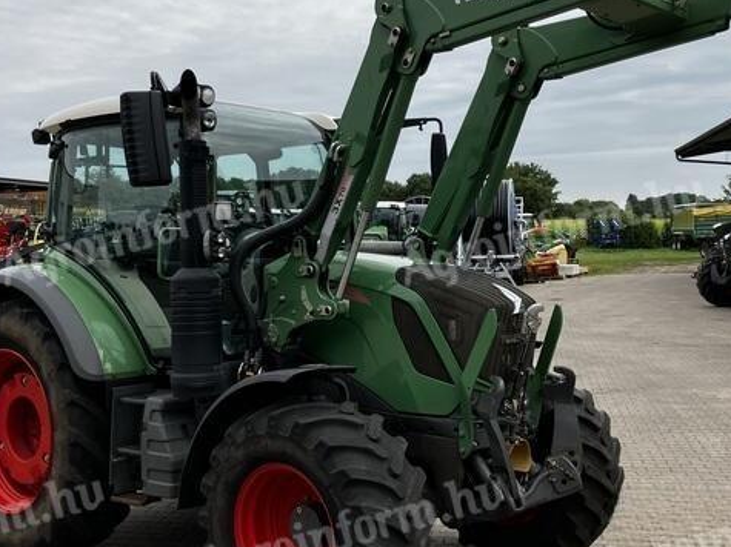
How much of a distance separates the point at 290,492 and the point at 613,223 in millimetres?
50046

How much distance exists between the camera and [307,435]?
3.87 metres

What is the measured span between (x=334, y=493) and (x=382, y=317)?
3.04 feet

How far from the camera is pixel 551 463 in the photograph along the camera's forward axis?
4621 millimetres

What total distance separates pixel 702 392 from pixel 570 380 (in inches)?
234

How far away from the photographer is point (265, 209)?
5212 mm

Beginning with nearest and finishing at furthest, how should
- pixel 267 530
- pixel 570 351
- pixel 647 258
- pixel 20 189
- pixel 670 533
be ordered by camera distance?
pixel 267 530 < pixel 670 533 < pixel 570 351 < pixel 647 258 < pixel 20 189

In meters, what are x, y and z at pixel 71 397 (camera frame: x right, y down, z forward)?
(-1.38, 0.58, 4.82)

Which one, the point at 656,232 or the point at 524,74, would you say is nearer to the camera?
the point at 524,74

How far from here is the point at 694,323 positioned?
684 inches

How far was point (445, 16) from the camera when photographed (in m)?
4.24

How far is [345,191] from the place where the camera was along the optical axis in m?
4.38

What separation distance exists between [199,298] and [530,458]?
5.56 feet

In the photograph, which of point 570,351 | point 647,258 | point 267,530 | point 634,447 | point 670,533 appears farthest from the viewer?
point 647,258

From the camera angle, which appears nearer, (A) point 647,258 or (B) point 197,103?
(B) point 197,103

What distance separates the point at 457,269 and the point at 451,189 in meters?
0.42

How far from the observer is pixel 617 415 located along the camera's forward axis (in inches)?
361

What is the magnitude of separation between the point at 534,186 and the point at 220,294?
60388 millimetres

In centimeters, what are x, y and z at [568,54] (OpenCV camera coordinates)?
(88, -96, 443)

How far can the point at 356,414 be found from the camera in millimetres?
3981

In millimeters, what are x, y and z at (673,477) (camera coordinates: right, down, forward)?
(2061, 1364, 6927)

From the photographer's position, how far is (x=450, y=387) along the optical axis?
14.2 feet

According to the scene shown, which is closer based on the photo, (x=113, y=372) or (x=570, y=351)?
(x=113, y=372)
